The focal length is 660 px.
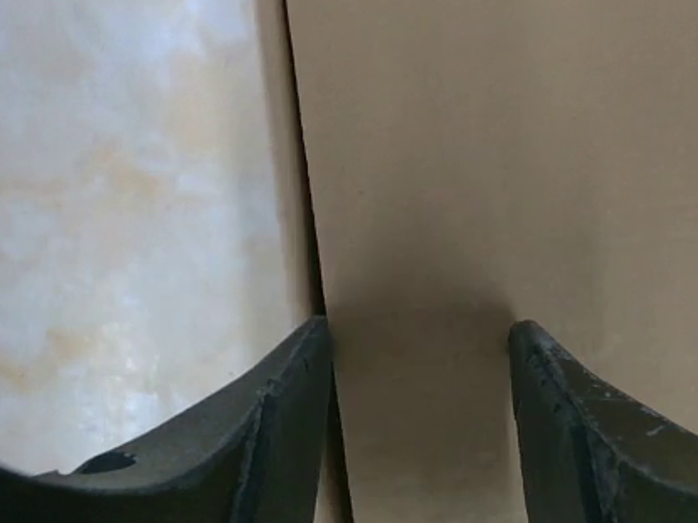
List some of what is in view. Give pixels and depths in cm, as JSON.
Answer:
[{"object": "box", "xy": [634, 153], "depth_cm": 16.3}]

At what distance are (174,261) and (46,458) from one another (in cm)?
7.7

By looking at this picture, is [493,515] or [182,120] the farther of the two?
[182,120]

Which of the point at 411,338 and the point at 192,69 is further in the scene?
the point at 192,69

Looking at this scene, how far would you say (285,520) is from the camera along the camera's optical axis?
0.10m

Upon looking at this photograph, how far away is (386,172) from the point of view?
156 mm

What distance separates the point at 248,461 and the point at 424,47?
0.348 feet

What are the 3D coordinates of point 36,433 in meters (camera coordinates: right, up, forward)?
(-0.101, -0.055, 0.224)

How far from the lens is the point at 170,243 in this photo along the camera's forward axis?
0.22m

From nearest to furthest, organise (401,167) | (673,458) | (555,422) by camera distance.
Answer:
(673,458), (555,422), (401,167)

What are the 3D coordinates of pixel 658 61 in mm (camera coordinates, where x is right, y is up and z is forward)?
(80, 52, 162)

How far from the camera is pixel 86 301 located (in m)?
0.22

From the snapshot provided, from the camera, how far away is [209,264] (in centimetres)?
21.8

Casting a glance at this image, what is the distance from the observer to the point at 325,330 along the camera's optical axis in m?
0.15

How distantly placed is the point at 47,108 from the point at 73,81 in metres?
0.01

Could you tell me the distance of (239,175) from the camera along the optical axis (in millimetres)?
215

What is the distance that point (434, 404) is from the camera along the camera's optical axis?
0.17 meters

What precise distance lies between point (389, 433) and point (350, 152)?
0.234ft
